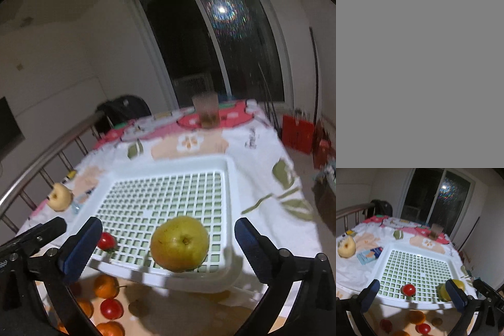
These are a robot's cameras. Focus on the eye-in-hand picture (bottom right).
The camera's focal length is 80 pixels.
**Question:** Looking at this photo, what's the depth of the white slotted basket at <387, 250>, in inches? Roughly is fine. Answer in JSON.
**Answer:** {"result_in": 12}

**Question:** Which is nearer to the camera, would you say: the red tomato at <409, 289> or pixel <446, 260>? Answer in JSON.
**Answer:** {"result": "red tomato at <409, 289>"}

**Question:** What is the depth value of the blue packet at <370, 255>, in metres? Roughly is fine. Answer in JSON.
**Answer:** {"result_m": 0.25}

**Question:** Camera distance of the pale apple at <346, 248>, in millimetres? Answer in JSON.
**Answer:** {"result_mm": 193}

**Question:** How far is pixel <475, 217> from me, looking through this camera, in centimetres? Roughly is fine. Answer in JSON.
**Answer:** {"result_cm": 157}

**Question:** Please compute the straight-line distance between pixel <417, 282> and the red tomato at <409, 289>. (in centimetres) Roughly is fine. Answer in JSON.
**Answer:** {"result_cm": 6}

